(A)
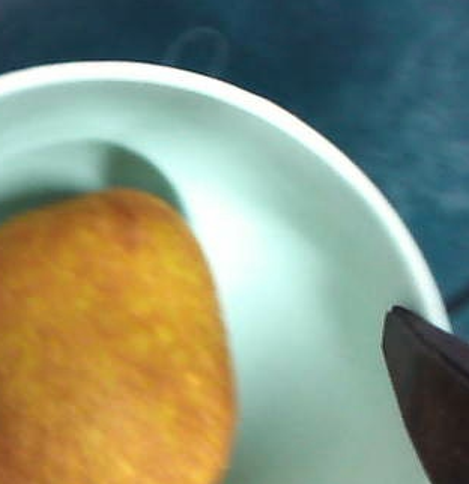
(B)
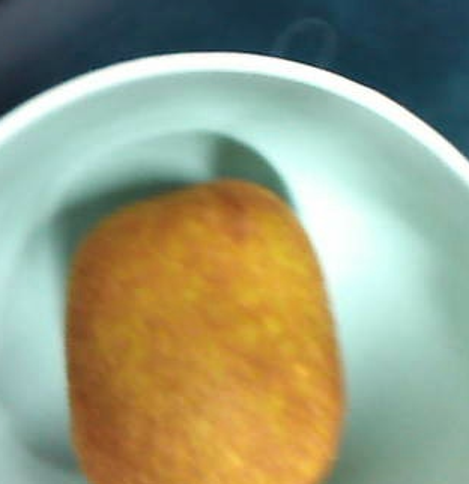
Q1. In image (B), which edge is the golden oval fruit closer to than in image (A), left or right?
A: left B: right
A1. B

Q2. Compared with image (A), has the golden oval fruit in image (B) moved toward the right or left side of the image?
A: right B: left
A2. A

